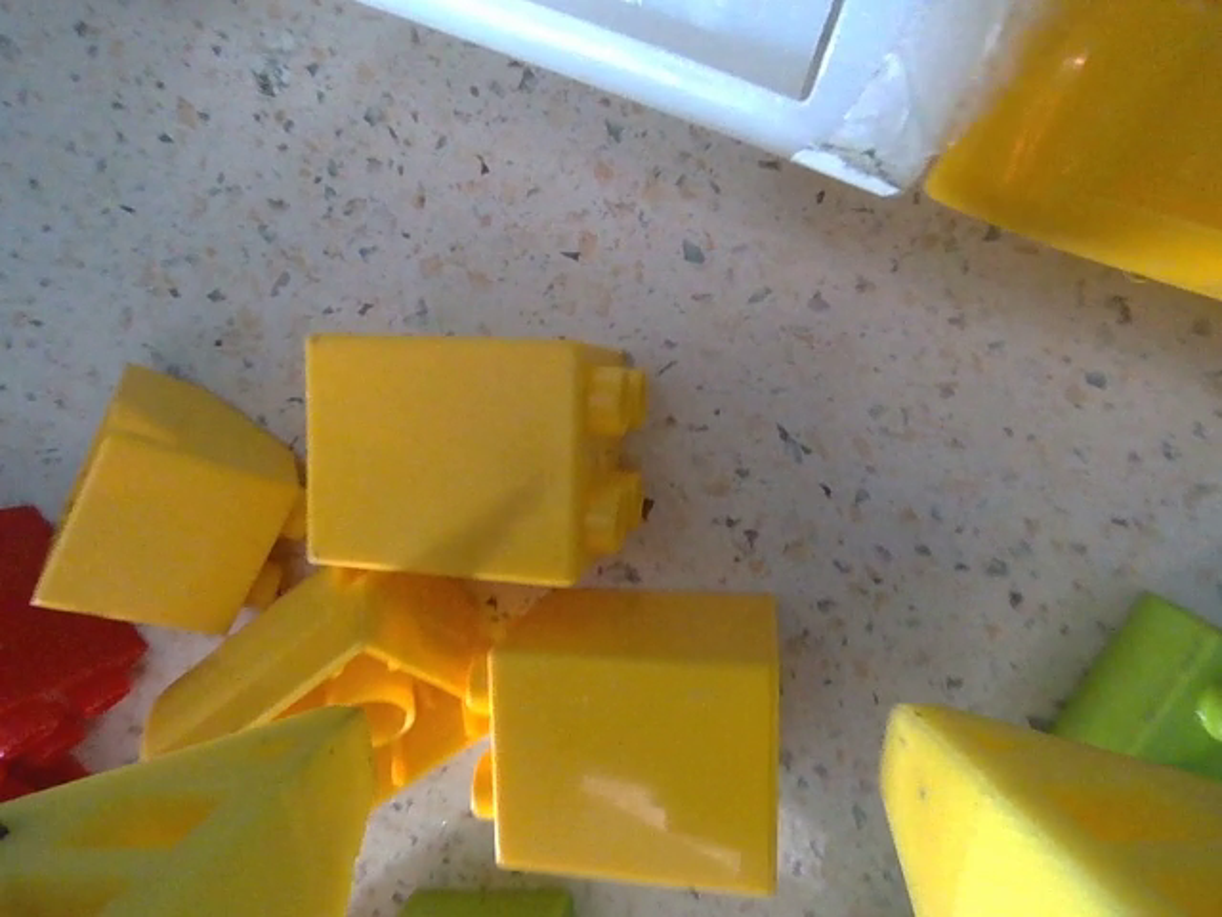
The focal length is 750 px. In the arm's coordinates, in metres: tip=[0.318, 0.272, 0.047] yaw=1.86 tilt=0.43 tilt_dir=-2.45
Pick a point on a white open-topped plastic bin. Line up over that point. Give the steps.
White open-topped plastic bin: pixel (854, 90)
Going straight down, the gripper lands at: (631, 727)
Offset right in the picture ~ 0.027 m
Offset up in the picture ~ 0.076 m
Picture right, in the arm's axes = (cos(yaw), sin(yaw)) = (cos(1.86), sin(1.86)) = (-0.285, 0.958)
Picture up, in the arm's axes = (-sin(yaw), cos(yaw)) = (-0.958, -0.285)
Move = offset right * picture right + offset up * picture up = 0.027 * (-0.285, 0.958) + 0.076 * (-0.958, -0.285) = (-0.081, 0.004) m
Target = tip + move = (0.318, 0.272) + (-0.081, 0.004) = (0.237, 0.276) m
Length of the move = sqrt((-0.081)**2 + 0.004**2) = 0.081 m
Lined up already (within 0.02 m)? 0.081 >= 0.02, so no
